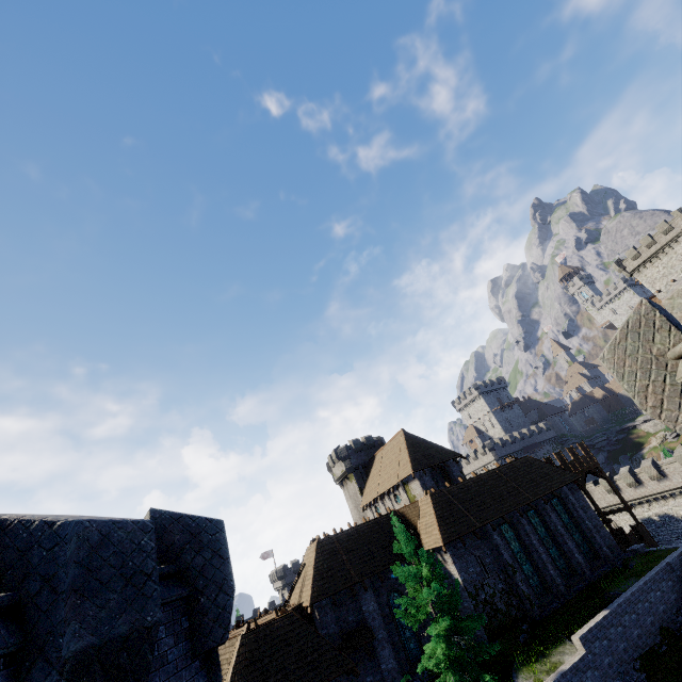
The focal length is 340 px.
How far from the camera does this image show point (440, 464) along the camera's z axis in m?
37.3

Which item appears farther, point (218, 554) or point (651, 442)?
point (651, 442)

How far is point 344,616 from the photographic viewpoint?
2173 centimetres

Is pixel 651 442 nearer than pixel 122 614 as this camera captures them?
No

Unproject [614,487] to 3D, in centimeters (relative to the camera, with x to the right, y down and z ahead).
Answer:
(2673, 1433, 3334)

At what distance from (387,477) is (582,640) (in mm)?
24251

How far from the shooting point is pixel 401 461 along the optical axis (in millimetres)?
38750

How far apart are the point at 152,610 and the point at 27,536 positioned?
66.4 inches

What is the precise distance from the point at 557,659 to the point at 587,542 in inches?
451

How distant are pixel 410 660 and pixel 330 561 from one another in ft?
24.0

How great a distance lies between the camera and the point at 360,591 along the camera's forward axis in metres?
22.6

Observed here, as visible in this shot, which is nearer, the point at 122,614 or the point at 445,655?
the point at 122,614

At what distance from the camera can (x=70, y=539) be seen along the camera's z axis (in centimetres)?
360

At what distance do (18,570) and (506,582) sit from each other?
92.1 feet

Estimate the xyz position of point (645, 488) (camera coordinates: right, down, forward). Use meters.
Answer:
(37.83, 18.35, 42.41)

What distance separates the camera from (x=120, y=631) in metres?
3.69

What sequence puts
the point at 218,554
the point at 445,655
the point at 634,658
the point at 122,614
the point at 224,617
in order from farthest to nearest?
the point at 634,658 → the point at 445,655 → the point at 218,554 → the point at 224,617 → the point at 122,614

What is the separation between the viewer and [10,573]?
3.53m

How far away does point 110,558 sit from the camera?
3920mm

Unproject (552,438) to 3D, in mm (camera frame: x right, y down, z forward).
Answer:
(48268, 22250, 77812)

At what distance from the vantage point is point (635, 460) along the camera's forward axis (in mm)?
68625

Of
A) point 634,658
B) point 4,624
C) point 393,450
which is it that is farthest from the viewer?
point 393,450

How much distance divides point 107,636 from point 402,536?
1867 centimetres
